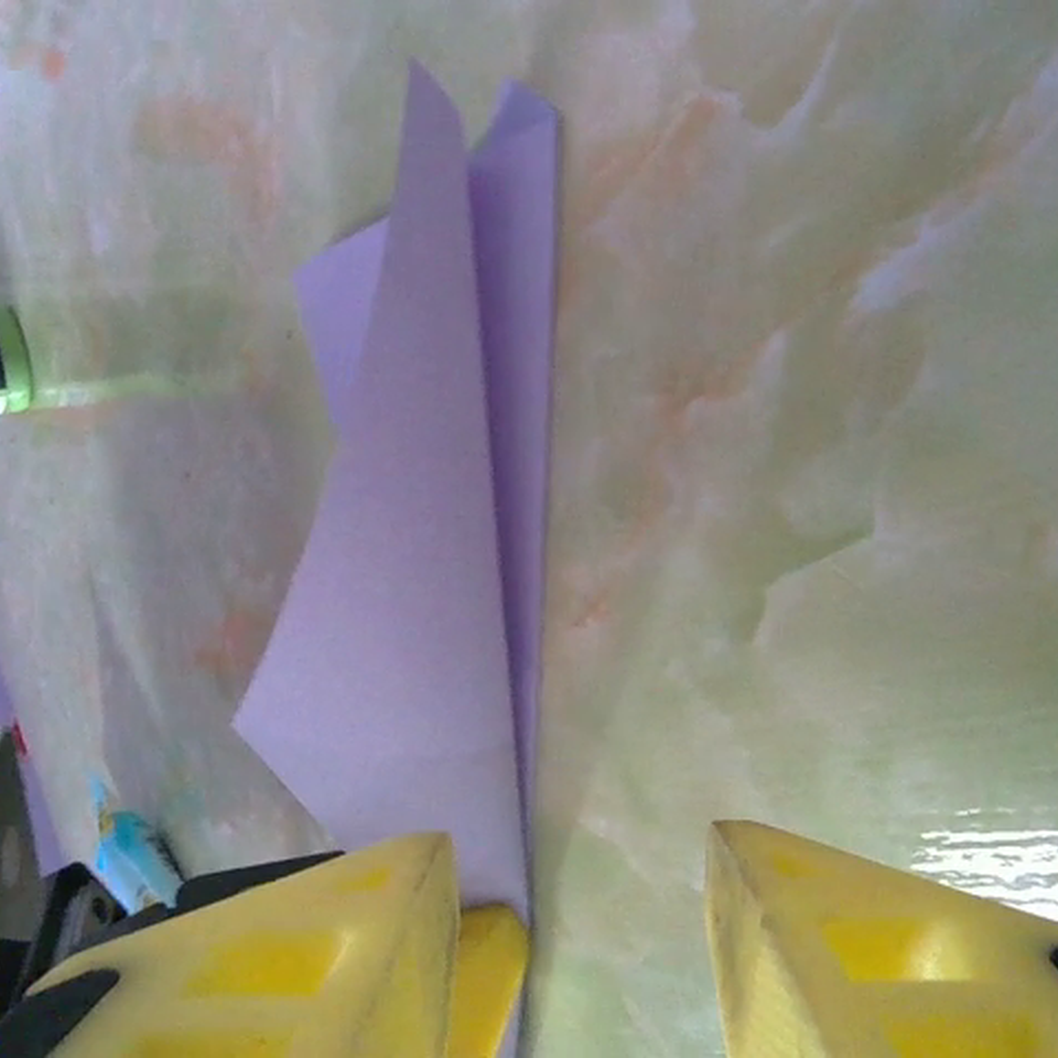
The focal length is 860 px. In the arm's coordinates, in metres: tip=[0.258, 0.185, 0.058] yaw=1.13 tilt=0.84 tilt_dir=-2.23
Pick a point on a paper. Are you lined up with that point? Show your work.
Paper: pixel (441, 596)
Spot straight below the gripper: (814, 722)
Offset right in the image ≈ -0.068 m
Offset up in the image ≈ 0.006 m
Image right, in the arm's axes = (cos(yaw), sin(yaw)) = (cos(1.13), sin(1.13)) = (0.427, 0.904)
Image up, in the arm's axes = (-sin(yaw), cos(yaw)) = (-0.904, 0.427)
Move = offset right × image right + offset up × image up = -0.068 × (0.427, 0.904) + 0.006 × (-0.904, 0.427) = (-0.034, -0.059) m
New position = tip + move = (0.258, 0.185) + (-0.034, -0.059) = (0.224, 0.126) m
Distance to move = √((-0.034)² + (-0.059)²) = 0.068 m
Lined up (within 0.02 m)? 0.068 ≥ 0.02, so no
